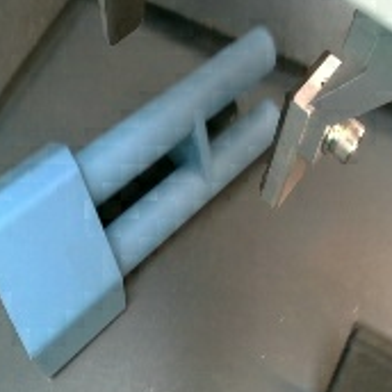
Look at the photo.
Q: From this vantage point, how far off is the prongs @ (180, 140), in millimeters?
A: around 163 mm
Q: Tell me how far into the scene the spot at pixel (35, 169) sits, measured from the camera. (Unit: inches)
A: around 5 in
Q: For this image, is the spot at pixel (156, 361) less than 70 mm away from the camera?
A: no
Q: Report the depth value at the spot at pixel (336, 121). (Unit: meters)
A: around 0.11 m
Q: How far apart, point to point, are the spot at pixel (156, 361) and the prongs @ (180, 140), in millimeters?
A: around 76 mm
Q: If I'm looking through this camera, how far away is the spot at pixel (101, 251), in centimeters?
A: around 14 cm
